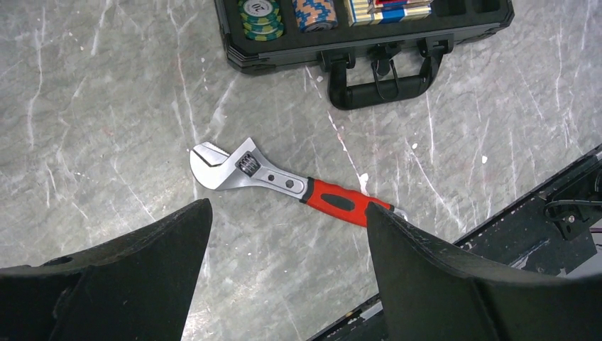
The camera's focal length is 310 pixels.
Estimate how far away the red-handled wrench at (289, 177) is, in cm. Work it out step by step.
Real size ≈ 21.5 cm
Opposite edges: (190, 153), (382, 201)
Size in the image = √((382 − 190)² + (201 − 153)²) = 198 px
Depth = focal length × real size / size in the image = 310 × 21.5 / 198 = 33.7 cm
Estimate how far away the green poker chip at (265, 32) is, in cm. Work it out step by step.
Real size ≈ 3.5 cm
Opposite edges: (246, 36), (283, 30)
Size in the image = √((283 − 246)² + (36 − 30)²) = 37 px
Depth = focal length × real size / size in the image = 310 × 3.5 / 37 = 29.3 cm
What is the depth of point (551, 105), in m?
0.433
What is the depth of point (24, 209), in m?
0.277
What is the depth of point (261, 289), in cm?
32.8
